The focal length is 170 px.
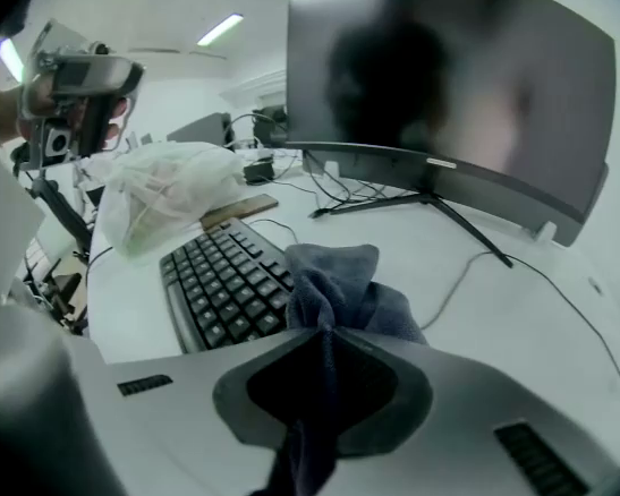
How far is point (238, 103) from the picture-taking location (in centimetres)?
334.2

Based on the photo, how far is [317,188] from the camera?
41.4 centimetres

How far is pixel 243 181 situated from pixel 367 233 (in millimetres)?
332

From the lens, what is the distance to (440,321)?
0.13 metres

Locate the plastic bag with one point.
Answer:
(170, 201)

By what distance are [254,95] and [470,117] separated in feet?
15.28

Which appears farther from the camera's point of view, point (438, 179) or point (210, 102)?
point (210, 102)

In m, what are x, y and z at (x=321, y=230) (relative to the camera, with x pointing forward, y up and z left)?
(0.262, 0.027, -0.017)

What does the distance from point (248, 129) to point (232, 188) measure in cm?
443.7

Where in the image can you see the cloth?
(342,284)

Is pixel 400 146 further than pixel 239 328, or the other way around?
pixel 400 146

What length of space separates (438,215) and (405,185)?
11.9 cm

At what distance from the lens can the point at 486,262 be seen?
0.574 ft

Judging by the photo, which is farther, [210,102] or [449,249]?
[210,102]

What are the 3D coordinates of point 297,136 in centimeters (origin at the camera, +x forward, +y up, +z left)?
(31.5, 22.9, 3.0)

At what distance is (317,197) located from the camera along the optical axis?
0.37m

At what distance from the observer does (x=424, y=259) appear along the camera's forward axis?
0.20m

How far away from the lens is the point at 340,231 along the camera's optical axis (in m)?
0.26

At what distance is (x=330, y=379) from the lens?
9.4cm
